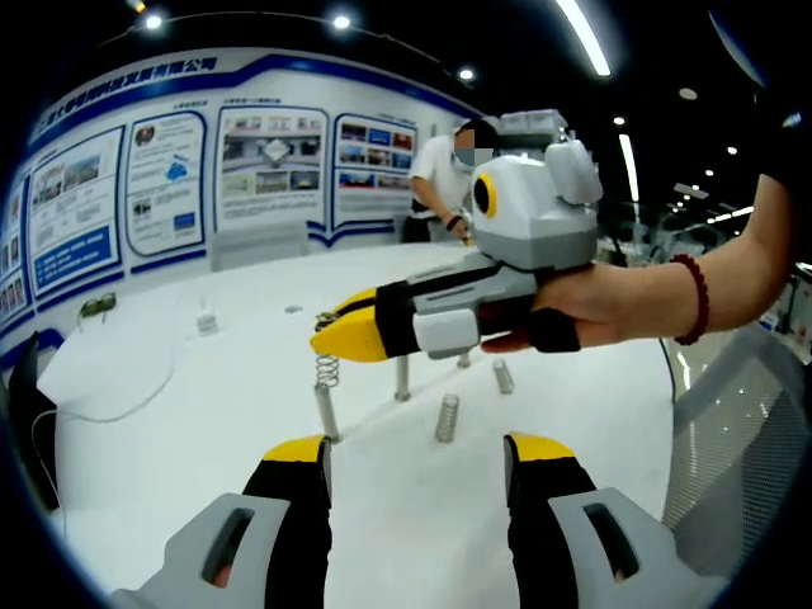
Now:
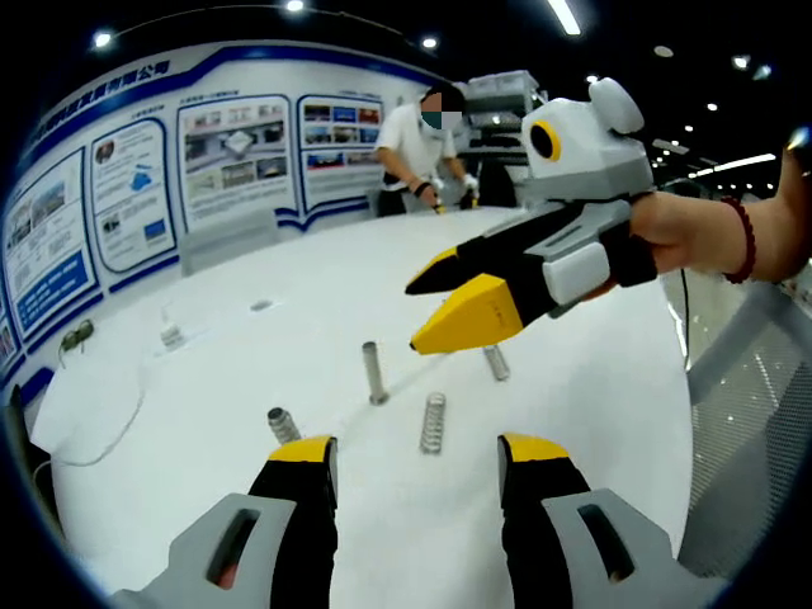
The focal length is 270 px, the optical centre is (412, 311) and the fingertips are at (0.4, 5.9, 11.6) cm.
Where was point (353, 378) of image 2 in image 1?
[382, 377]
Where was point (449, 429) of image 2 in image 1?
[461, 425]
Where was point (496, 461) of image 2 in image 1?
[503, 459]
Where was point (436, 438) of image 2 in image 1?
[450, 430]
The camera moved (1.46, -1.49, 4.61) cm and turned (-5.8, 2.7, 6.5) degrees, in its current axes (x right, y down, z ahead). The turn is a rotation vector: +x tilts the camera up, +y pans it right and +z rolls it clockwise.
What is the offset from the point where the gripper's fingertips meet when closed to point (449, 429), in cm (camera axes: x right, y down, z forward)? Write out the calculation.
Same point in image 1: (461, 425)
Lens distortion: small
Without the rotation = (461, 425) rotated by (5.8, -2.7, -6.5) degrees = (457, 388)
Disparity in y = 388 - 429 = -41 px
Pixels from centre = 388 - 311 = 77 px
Depth = (focal length * move down - pixels from centre * move ahead) / disparity = (270 * (-1.49) - 77 * 4.61) / (-41) = (-402.3 - 354.97) / (-41) = -757.27 / (-41) = 18.5 cm
Right of the camera ≈ 2.8 cm
Down from the camera ≈ 8.7 cm
Offset = (right, down, depth) - fingertips = (2.8, 8.7, 18.5) - (0.4, 5.9, 11.6) = (2.4, 2.8, 6.9) cm
Would closing now pinch that exact spot? no
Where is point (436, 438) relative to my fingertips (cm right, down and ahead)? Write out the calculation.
Same point in image 1: (450, 430)
Lens distortion: small
Without the rotation = (450, 430) rotated by (5.8, -2.7, -6.5) degrees = (447, 394)
Disparity in y = 394 - 438 = -44 px
Pixels from centre = 394 - 311 = 83 px
Depth = (focal length * move down - pixels from centre * move ahead) / disparity = (270 * (-1.49) - 83 * 4.61) / (-44) = (-402.3 - 382.63) / (-44) = -784.93 / (-44) = 17.8 cm
Right of the camera ≈ 1.7 cm
Down from the camera ≈ 9.1 cm
Offset = (right, down, depth) - fingertips = (1.7, 9.1, 17.8) - (0.4, 5.9, 11.6) = (1.3, 3.2, 6.2) cm
Would closing now pinch that exact spot? no
